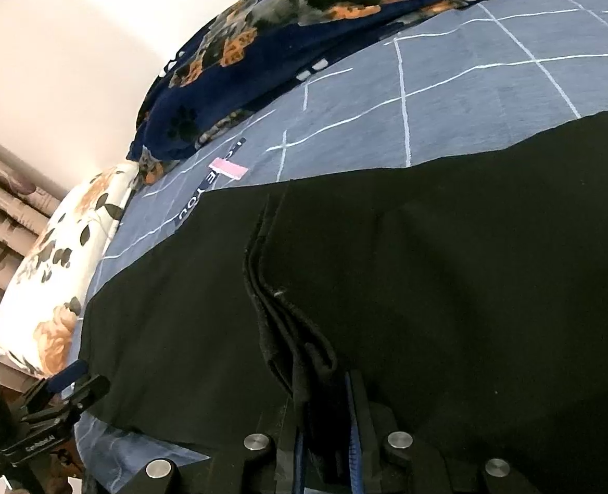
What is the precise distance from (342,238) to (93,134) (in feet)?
3.020

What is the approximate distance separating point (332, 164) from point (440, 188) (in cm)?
10.9

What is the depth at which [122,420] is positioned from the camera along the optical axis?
0.227 meters

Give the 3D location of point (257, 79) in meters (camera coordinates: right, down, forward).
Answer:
(-0.068, -0.238, 0.407)

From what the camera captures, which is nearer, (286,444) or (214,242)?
(286,444)

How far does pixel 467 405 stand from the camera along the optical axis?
0.307ft

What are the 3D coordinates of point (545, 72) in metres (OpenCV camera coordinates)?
(0.174, -0.143, 0.165)

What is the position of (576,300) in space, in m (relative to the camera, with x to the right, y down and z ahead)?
(0.101, 0.015, 0.086)

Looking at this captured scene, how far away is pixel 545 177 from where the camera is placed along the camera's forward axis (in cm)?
11.9

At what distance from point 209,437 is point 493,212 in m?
0.193

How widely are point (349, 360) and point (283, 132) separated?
27.5 cm

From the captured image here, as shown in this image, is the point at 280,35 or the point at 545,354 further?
the point at 280,35

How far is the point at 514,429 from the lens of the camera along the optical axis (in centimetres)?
7.8

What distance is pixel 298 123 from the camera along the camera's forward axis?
325 mm

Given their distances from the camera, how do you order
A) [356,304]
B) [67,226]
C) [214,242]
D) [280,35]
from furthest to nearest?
[67,226] > [280,35] > [214,242] > [356,304]

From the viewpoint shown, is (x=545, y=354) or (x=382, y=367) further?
(x=382, y=367)

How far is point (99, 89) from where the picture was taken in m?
0.620

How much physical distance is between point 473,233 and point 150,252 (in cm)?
34.3

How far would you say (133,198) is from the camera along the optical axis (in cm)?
70.4

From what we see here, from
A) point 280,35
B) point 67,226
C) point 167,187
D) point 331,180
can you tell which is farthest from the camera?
point 67,226

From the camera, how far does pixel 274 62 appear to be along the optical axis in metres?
0.385

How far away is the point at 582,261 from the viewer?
0.091 m

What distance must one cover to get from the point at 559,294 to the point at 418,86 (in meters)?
0.214
